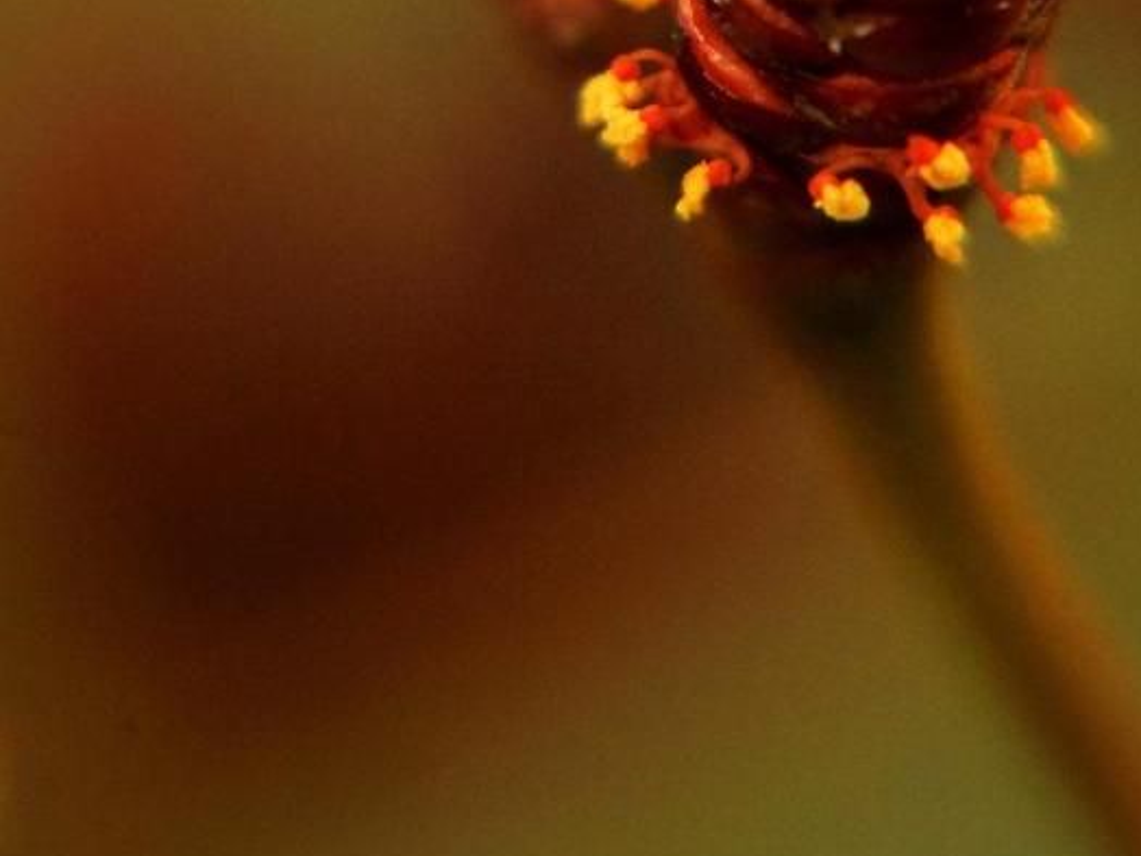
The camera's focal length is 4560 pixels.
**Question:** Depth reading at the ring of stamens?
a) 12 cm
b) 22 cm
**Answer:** a

